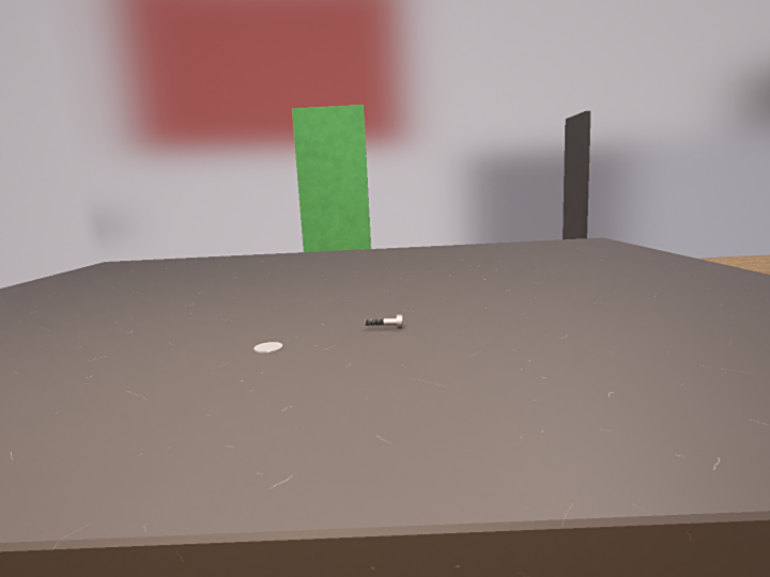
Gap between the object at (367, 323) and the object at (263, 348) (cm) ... 7.2 centimeters
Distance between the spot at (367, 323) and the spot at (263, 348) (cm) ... 8.9 centimeters
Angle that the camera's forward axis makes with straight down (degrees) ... 79 degrees
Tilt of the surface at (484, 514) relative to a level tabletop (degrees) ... 0 degrees
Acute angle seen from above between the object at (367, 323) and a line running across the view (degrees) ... 4 degrees
